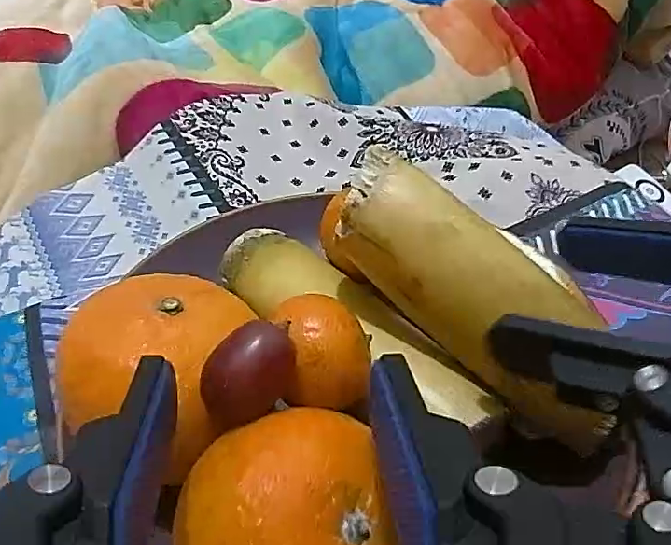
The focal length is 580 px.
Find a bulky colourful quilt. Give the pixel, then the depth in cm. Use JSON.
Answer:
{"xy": [181, 35], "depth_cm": 50.4}

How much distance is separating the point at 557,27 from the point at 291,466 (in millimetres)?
579

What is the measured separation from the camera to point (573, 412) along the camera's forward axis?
153mm

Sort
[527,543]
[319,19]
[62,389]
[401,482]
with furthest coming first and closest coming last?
1. [319,19]
2. [62,389]
3. [401,482]
4. [527,543]

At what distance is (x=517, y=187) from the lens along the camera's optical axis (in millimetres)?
284

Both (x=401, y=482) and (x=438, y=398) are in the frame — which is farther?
(x=438, y=398)

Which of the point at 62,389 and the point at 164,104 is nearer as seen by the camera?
the point at 62,389

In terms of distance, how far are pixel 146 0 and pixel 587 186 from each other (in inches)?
20.91

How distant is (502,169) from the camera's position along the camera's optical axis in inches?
11.39

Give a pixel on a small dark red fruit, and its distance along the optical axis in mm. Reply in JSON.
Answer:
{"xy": [246, 359], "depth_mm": 132}

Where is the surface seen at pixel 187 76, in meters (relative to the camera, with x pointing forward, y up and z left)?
(0.382, 0.139, 0.104)

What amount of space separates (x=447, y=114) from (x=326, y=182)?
0.189m

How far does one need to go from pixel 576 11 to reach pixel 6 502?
634mm

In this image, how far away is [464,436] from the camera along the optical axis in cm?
9.6

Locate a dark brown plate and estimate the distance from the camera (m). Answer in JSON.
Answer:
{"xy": [200, 241], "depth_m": 0.233}

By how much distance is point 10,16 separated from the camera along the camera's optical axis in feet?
1.646

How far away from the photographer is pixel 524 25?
22.06 inches

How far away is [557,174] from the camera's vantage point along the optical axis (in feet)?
0.966

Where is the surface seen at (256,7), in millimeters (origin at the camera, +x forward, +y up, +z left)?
(523, 262, 75)

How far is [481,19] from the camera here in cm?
53.9
